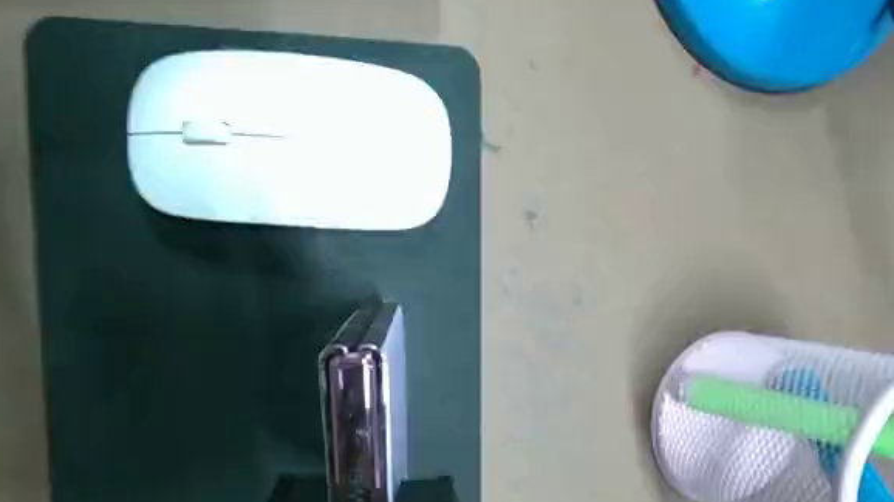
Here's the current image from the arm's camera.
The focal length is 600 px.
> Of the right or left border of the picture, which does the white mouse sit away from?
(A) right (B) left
A
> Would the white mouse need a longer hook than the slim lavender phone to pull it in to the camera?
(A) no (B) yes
B
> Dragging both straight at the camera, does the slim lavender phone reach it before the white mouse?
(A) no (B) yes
B
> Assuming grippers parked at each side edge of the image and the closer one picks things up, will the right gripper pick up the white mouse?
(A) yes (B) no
B
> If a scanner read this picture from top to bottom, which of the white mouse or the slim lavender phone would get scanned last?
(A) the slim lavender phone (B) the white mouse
A
